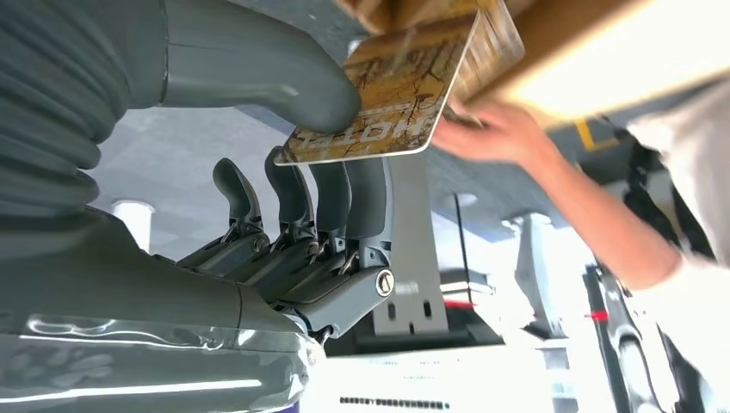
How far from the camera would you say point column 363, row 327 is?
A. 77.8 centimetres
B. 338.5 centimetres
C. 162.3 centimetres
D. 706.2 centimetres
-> A
